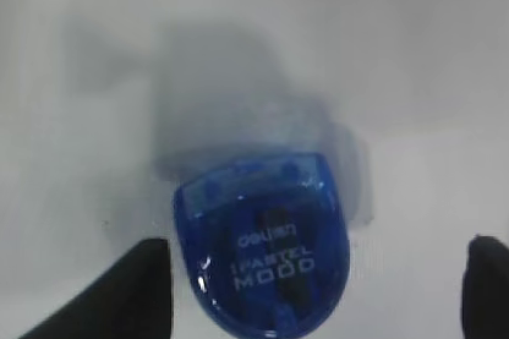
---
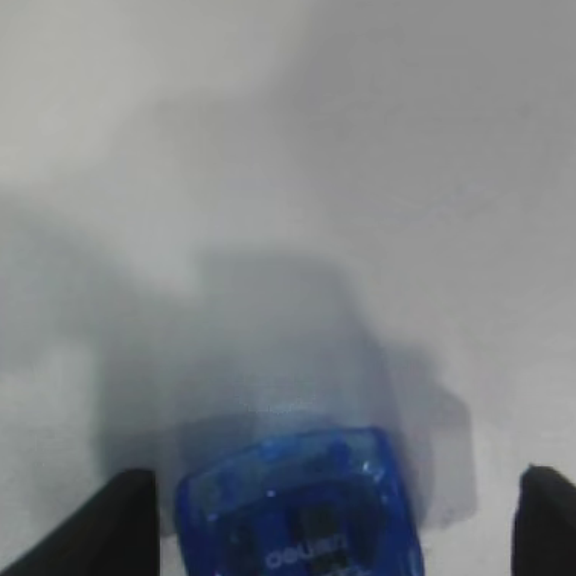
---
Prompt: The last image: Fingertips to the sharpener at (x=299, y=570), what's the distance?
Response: 0.012 meters

